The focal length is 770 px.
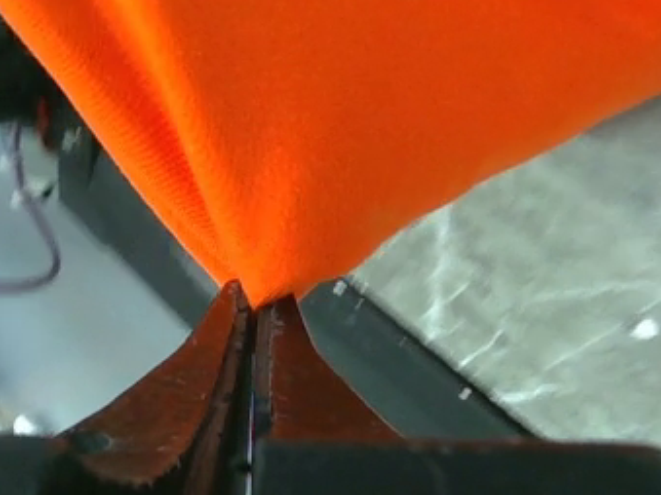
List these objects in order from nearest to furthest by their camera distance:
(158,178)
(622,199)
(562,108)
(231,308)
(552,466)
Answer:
(552,466) < (231,308) < (158,178) < (562,108) < (622,199)

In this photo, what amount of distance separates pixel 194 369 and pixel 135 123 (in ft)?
0.205

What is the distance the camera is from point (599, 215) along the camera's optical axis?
0.271 metres

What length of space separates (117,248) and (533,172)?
13.13 inches

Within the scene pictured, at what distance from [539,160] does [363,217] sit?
0.149m

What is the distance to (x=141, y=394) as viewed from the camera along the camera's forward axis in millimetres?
89

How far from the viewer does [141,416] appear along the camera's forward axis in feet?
0.266

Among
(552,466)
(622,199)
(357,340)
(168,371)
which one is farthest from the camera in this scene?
(357,340)

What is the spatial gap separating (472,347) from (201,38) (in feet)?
0.737

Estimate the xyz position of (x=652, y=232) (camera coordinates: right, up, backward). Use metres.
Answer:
(0.106, 0.005, -0.260)

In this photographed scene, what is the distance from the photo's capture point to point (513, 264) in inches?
11.96

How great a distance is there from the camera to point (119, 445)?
0.072 metres

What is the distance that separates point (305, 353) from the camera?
4.06 inches

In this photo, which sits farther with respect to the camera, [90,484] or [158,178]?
[158,178]

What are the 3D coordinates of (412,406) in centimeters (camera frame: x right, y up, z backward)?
(3.8, -7.5, -37.0)

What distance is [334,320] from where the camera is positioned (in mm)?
391

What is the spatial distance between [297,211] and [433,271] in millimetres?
204

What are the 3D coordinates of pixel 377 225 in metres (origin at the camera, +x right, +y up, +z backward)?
(0.009, 0.005, -0.154)

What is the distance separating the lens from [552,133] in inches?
7.81

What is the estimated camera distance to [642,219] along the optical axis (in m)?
0.261

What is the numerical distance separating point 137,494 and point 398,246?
0.996 feet

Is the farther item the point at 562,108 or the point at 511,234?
the point at 511,234

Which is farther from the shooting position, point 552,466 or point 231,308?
point 231,308
